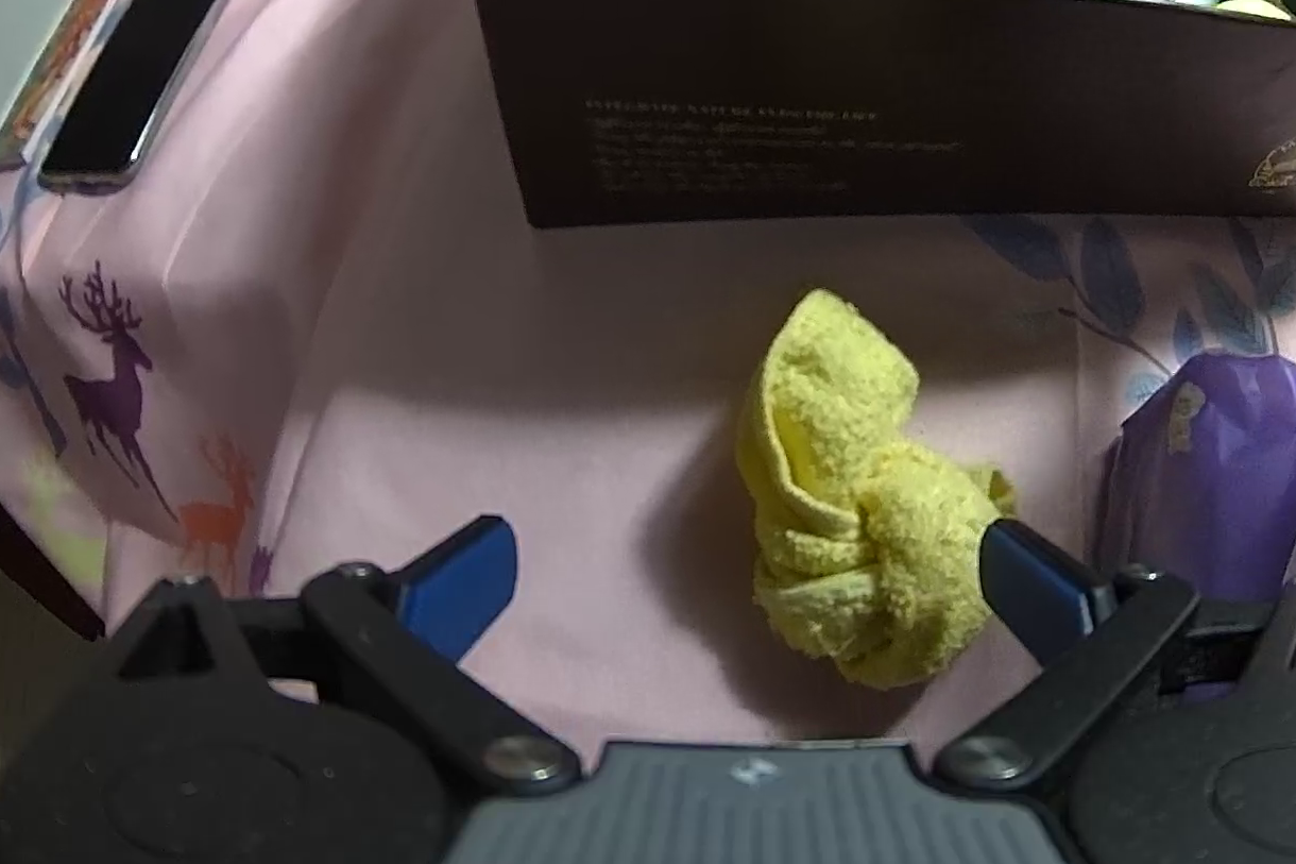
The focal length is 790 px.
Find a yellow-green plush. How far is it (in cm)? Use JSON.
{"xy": [868, 522], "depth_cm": 18.3}
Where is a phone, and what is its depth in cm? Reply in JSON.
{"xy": [118, 109], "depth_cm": 27.9}
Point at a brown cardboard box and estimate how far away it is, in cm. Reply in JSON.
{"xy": [661, 86], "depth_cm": 19.6}
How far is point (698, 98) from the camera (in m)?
0.201
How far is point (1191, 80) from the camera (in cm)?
19.9
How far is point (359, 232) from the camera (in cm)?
25.5
